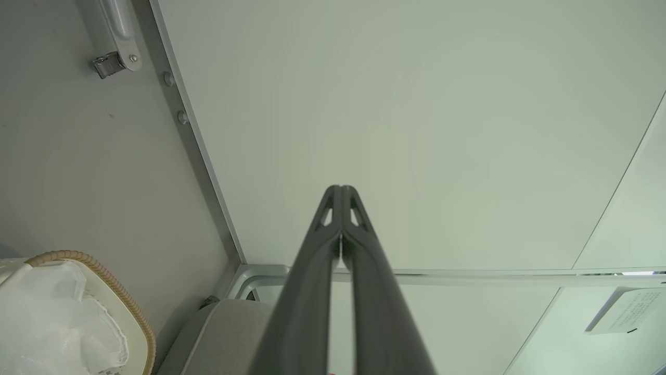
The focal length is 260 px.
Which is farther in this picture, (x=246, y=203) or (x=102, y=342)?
(x=246, y=203)

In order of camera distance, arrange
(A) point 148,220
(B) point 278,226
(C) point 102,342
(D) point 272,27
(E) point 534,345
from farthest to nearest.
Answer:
(E) point 534,345
(B) point 278,226
(A) point 148,220
(D) point 272,27
(C) point 102,342

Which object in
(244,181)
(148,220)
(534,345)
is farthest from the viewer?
(534,345)

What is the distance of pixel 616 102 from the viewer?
485 mm

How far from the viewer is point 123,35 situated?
0.406m

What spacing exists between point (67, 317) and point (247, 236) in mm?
483

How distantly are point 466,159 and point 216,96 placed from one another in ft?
1.966

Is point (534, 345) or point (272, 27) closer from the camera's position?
point (272, 27)

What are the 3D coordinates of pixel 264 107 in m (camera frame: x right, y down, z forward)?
(-0.155, -0.164, 0.575)

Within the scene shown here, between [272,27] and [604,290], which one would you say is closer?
[272,27]

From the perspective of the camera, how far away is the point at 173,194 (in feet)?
2.046

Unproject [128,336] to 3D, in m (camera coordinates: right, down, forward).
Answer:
(-0.322, 0.246, 0.381)

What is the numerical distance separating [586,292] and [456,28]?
38.55 inches

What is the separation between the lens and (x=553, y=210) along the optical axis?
65.7 centimetres

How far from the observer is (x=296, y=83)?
540 mm

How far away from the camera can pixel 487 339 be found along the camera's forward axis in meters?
1.013

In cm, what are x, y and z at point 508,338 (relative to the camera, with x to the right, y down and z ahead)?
(71.2, 64.6, 100.1)

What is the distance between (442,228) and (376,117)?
393 millimetres

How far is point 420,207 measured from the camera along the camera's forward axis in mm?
700

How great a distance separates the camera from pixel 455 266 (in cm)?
81.7

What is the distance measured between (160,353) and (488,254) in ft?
3.006

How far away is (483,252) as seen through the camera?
77.0cm

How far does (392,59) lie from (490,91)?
0.214 m
